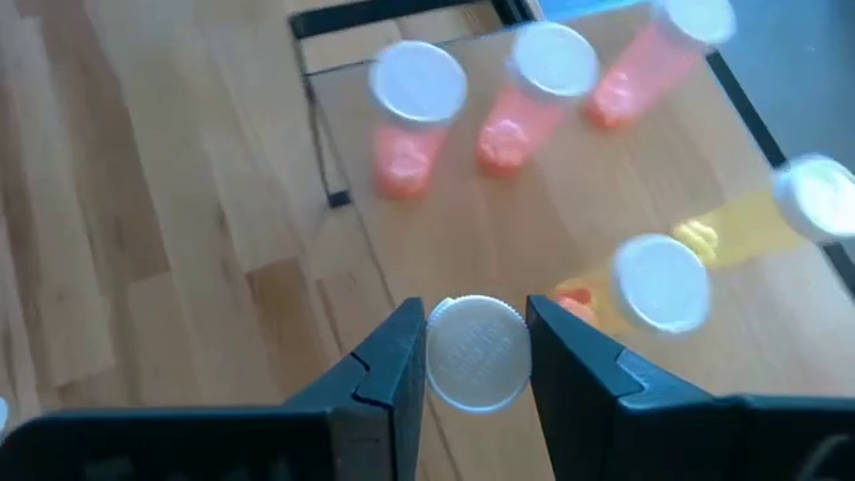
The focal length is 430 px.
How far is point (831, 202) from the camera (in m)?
0.133
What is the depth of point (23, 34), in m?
0.328
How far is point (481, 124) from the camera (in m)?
0.200
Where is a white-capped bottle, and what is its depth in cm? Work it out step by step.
Pixel: (476, 350)
Endpoints: (478, 295), (478, 413)
Span in pixels = 413 - 295 = 118 px
Physical span: about 2.7 cm
Distance from the camera = focal length * physical span / span in pixels = 430 * 2.7 / 118 = 9.8 cm
